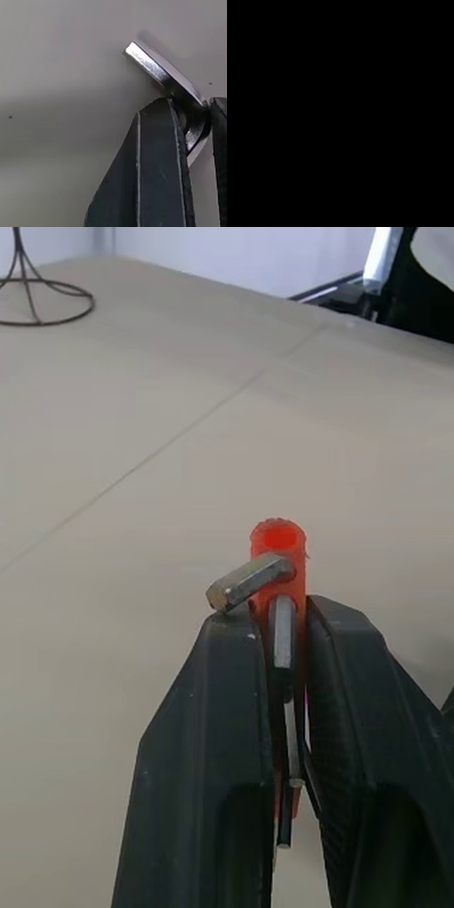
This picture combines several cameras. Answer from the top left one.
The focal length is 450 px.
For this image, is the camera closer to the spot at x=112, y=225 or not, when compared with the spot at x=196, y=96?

yes

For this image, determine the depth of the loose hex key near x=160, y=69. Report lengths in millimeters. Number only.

105

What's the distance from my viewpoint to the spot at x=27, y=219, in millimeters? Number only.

104

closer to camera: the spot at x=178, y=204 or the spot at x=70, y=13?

spot at x=178, y=204

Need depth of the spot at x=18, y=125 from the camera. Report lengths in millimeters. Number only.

104

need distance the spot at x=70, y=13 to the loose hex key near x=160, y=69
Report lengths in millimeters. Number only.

25

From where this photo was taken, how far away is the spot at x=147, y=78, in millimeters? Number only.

106

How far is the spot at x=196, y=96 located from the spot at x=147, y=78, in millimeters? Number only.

12

